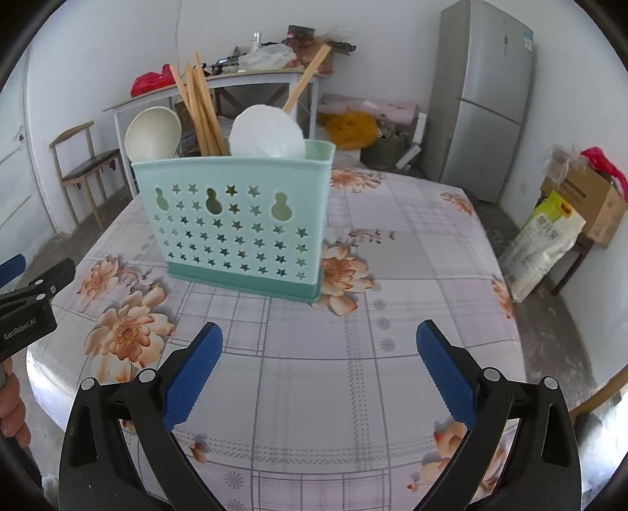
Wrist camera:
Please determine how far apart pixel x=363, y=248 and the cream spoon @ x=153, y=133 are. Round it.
Just about 11 in.
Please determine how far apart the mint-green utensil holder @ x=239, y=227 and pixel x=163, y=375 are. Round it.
Just about 6 in.
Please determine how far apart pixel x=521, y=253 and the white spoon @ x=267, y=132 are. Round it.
Just about 46 in.
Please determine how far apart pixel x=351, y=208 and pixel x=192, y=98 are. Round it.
Just about 11 in.
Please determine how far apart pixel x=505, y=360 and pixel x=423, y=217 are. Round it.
Just about 11 in.
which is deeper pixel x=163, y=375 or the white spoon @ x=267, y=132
Looks like the white spoon @ x=267, y=132.
